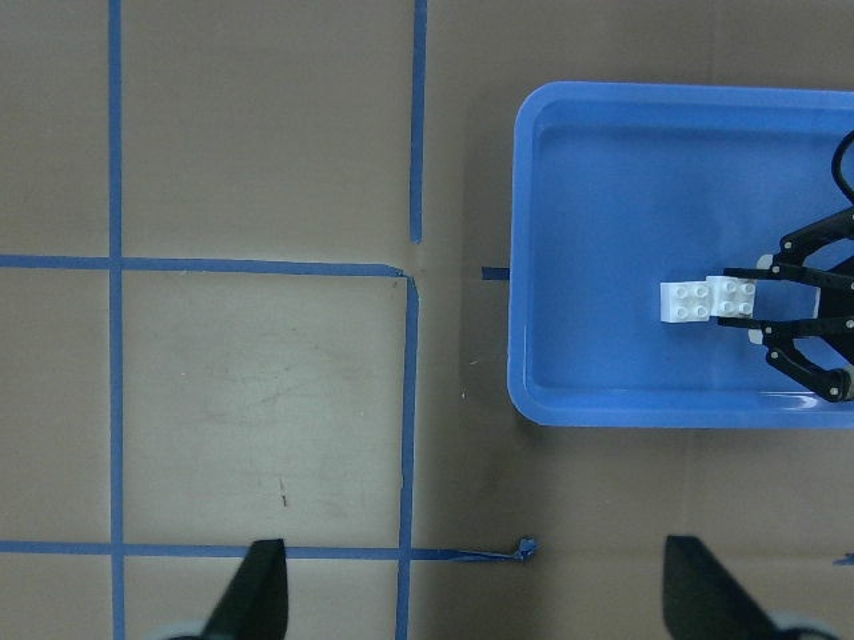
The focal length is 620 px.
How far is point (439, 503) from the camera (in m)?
0.524
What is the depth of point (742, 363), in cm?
52.1
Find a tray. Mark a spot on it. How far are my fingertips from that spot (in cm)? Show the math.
Where the fingertips would meet: pixel (478, 544), depth ≈ 16.0 cm
Tray: pixel (667, 100), depth ≈ 47.1 cm
Forward = object depth − fingertip depth = 47.1 − 16.0 = 31.1 cm
Right of the fingertips ≈ 16.8 cm
Down from the fingertips ≈ -22.7 cm
Straight-line distance = √(forward² + right² + down²) = √(31.1² + 16.8² + (-22.7)²) = 42.0 cm
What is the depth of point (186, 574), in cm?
52.3
